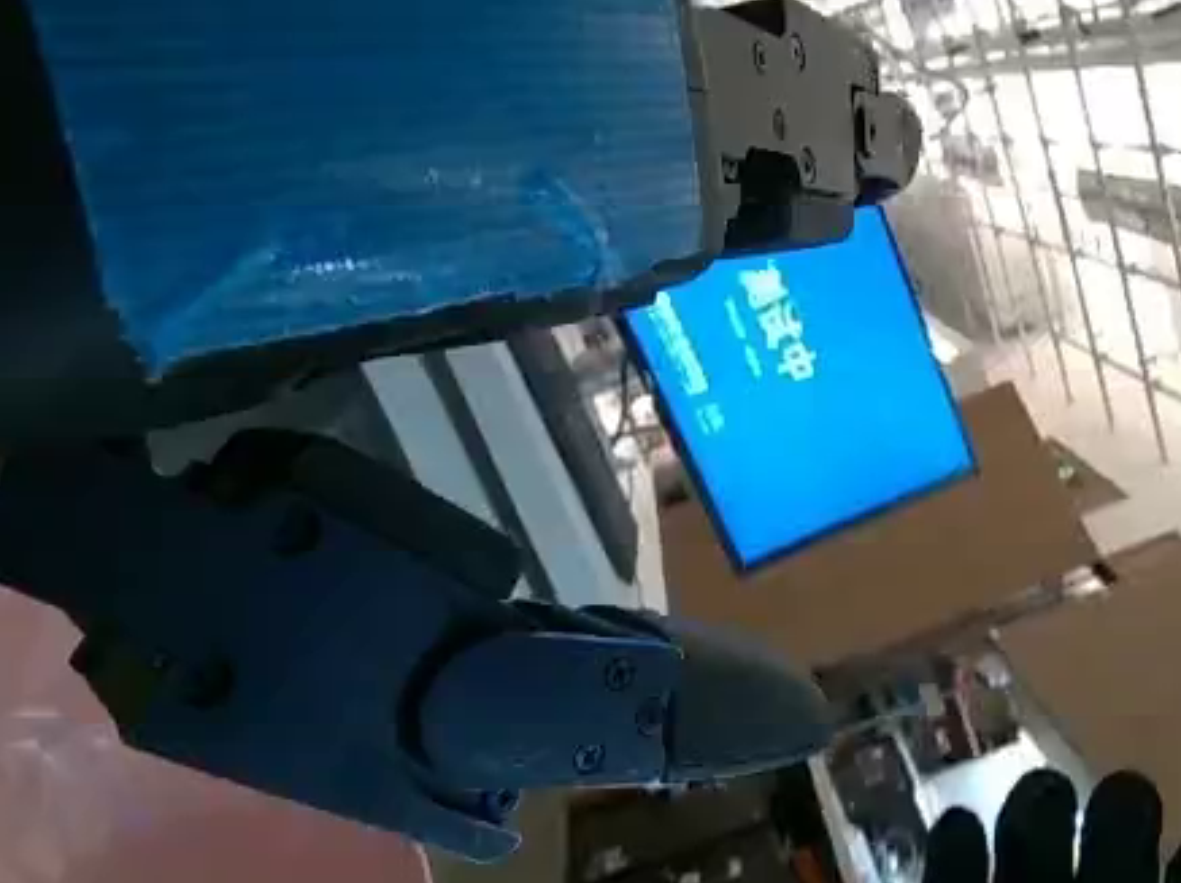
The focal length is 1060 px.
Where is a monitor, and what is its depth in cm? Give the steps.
Location: (806, 398)
Edges: (678, 439), (926, 334)
Span in pixels = √((926 − 678)² + (439 − 334)²) = 269 px
True span ≈ 33.1 cm
Depth = focal length × true span / span in pixels = 1060 × 33.1 / 269 = 130.4 cm
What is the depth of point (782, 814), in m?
3.204
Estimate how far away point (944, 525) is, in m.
3.383
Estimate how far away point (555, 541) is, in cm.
108.4
